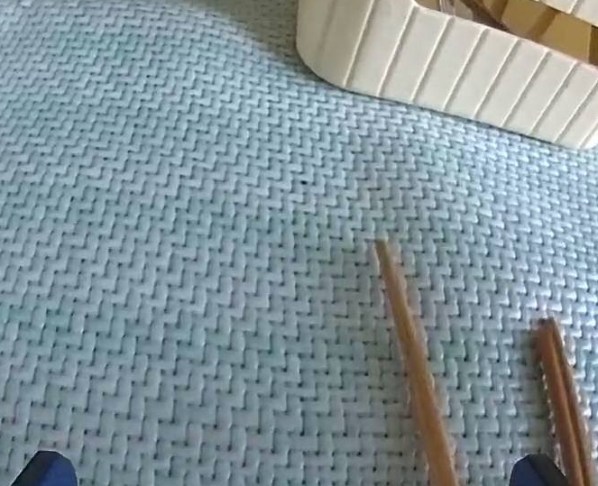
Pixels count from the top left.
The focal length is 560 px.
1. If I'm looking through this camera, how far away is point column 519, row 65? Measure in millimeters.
Roughly 210 millimeters.
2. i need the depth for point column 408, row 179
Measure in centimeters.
Roughly 20.4 centimeters.
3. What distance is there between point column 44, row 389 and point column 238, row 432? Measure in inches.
Roughly 2.1 inches.
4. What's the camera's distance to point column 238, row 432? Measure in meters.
Roughly 0.140 meters.
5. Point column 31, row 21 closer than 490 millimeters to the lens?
Yes.
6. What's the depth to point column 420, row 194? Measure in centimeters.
Roughly 20.0 centimeters.
